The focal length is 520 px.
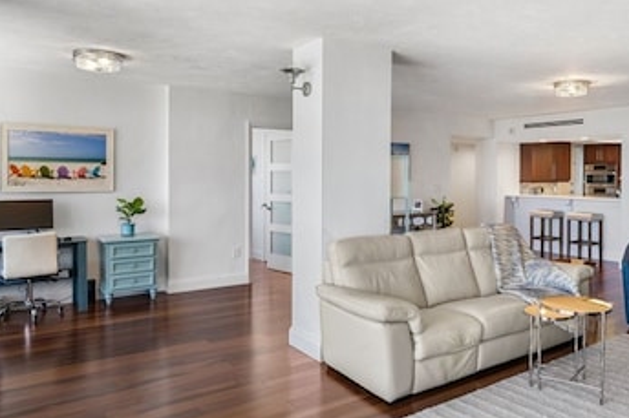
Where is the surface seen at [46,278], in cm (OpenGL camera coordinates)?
(-262, -69, -586)

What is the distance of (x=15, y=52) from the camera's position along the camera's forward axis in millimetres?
4973

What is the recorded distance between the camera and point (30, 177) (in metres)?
5.98

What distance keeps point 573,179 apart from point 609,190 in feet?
2.60

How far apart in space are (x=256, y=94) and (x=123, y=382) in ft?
13.2

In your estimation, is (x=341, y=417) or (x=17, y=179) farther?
(x=17, y=179)

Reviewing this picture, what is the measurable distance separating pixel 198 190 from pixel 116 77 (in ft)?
5.00

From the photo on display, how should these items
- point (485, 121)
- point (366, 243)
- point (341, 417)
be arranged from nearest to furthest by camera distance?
point (341, 417) → point (366, 243) → point (485, 121)

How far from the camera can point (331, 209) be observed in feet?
13.1

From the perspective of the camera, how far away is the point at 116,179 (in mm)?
6352

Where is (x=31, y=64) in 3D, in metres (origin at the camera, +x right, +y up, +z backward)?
(-2.64, 1.41, -5.55)

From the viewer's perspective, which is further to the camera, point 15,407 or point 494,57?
point 494,57

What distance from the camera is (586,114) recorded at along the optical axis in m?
7.42

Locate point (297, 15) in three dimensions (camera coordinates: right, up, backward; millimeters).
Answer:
(-89, 1260, -3405)

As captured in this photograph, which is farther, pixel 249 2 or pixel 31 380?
pixel 31 380

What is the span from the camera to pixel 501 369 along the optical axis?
360 centimetres

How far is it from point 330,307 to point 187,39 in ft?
7.61

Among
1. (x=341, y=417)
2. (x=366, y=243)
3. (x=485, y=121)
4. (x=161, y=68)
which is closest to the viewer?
(x=341, y=417)

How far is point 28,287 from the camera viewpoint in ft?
18.3

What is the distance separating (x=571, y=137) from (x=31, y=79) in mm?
7147

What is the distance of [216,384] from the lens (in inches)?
145

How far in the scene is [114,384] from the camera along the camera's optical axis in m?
3.80

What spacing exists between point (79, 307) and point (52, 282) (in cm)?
47
